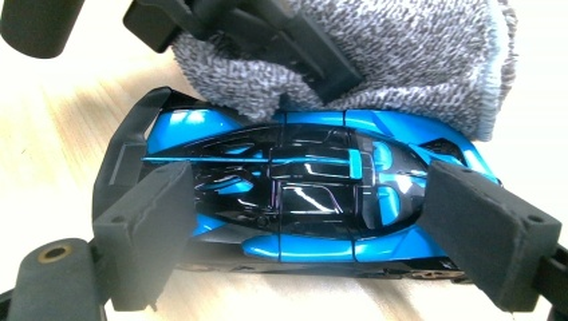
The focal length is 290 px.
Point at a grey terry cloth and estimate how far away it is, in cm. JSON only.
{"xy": [429, 48], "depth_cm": 11.1}
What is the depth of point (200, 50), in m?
0.10
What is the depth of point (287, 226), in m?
0.10
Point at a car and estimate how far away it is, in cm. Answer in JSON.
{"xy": [310, 177], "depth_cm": 9.7}
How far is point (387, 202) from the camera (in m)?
0.10
